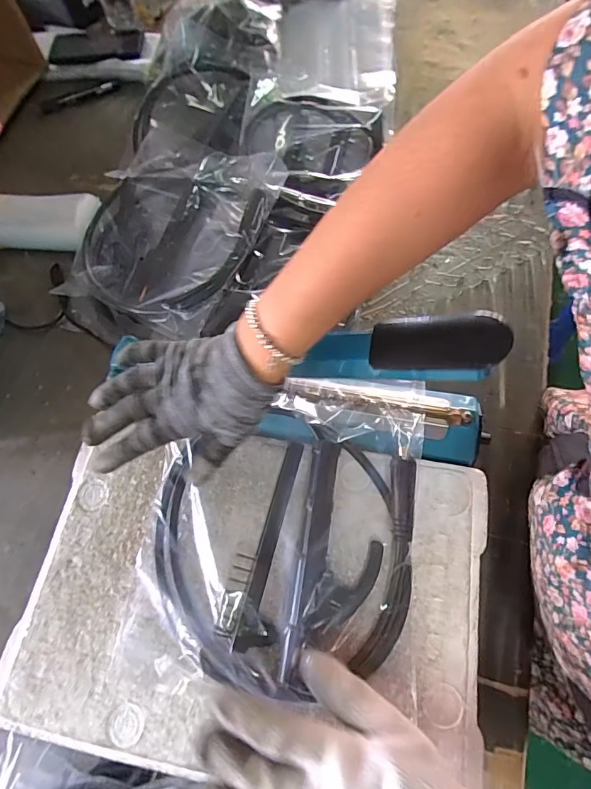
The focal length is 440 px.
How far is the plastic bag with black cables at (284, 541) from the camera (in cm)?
40.1
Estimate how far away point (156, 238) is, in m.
0.58
